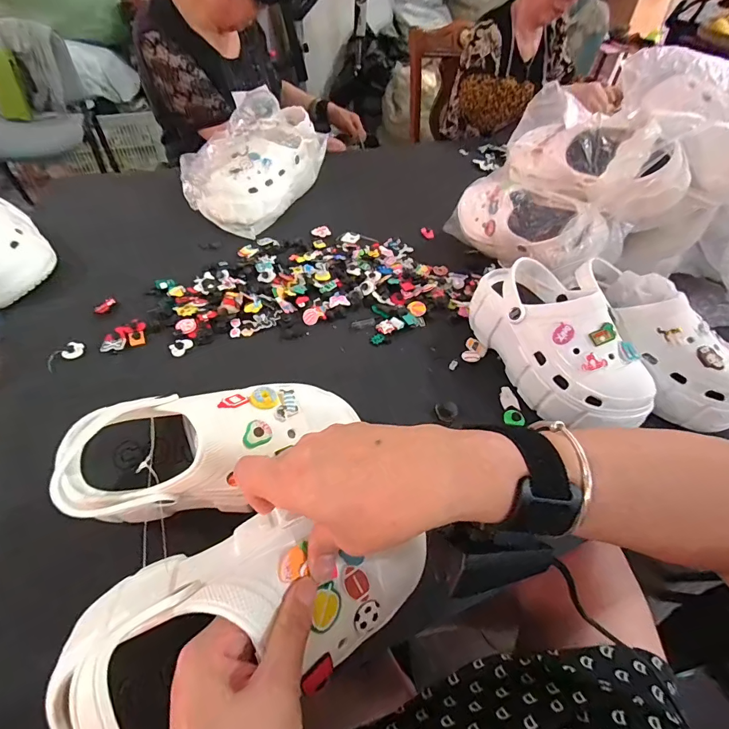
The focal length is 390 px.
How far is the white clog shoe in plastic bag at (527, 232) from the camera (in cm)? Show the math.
Opposite edges: (456, 205), (616, 259)
True span ≈ 26.2 cm
Apparent span = √((616 − 456)² + (259 − 205)²) = 169 px
Distance from the camera = focal length × true span ÷ apparent span = 390 × 26.2 ÷ 169 = 60.5 cm
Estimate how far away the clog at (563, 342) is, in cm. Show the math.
Opposite edges: (522, 257), (610, 427)
True span ≈ 23.7 cm
Apparent span = √((610 − 522)² + (427 − 257)²) = 191 px
Distance from the camera = focal length × true span ÷ apparent span = 390 × 23.7 ÷ 191 = 48.4 cm
